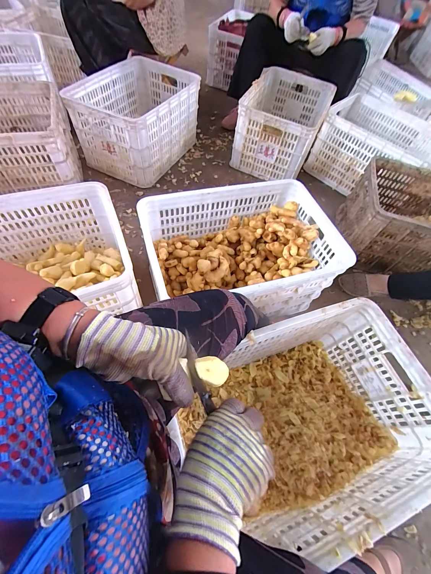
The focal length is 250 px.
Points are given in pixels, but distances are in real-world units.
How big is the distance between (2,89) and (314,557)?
1.520 m

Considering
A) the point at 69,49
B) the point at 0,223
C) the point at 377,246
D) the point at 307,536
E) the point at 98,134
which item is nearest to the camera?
the point at 307,536

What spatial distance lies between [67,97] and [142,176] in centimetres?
34.5

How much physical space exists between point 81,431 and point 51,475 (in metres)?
0.073

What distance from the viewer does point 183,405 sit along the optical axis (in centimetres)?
27.2

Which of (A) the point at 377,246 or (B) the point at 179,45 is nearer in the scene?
(A) the point at 377,246

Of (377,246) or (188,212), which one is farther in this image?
(377,246)

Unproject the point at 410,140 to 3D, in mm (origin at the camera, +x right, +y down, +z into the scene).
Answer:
(960, -719, 1227)

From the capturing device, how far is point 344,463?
0.565m

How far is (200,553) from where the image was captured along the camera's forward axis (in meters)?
0.208

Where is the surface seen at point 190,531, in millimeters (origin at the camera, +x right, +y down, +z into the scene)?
(-22, 214, 219)

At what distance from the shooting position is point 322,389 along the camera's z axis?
0.710 meters

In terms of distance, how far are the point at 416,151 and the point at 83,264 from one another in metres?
1.585

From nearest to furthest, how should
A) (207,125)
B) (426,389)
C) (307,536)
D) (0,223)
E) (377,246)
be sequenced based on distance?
(307,536) → (426,389) → (0,223) → (377,246) → (207,125)

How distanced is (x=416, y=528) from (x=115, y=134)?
1.477 m

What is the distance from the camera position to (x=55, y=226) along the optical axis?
747 millimetres

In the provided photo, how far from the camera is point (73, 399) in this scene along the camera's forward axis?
0.228 meters

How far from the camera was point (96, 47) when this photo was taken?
1103mm

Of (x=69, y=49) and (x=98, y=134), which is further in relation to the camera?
(x=69, y=49)

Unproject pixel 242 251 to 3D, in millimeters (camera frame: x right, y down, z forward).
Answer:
(91, -118, 832)

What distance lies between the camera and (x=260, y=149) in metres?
1.153

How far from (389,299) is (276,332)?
0.655 metres

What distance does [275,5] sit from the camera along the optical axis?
1225 mm
